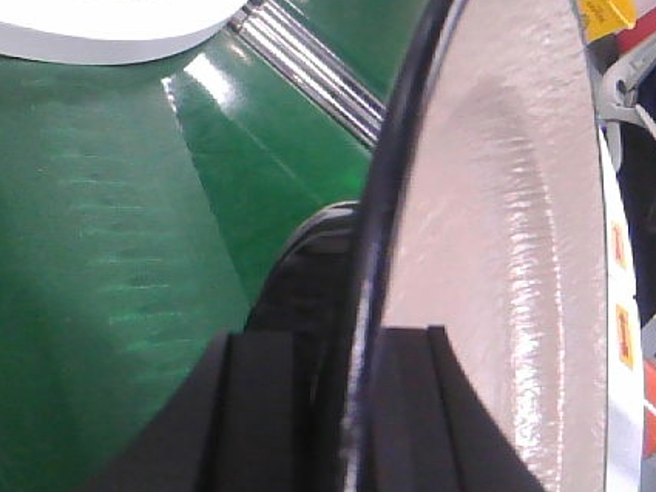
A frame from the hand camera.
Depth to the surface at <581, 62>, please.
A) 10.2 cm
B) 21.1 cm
B
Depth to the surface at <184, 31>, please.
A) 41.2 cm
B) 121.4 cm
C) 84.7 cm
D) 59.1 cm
D
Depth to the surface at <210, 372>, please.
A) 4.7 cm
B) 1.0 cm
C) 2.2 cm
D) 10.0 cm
D
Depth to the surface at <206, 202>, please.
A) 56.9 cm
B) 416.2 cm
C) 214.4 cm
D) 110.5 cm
A
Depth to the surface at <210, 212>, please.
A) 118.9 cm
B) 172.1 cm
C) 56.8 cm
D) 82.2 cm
C
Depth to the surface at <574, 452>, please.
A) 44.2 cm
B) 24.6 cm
B
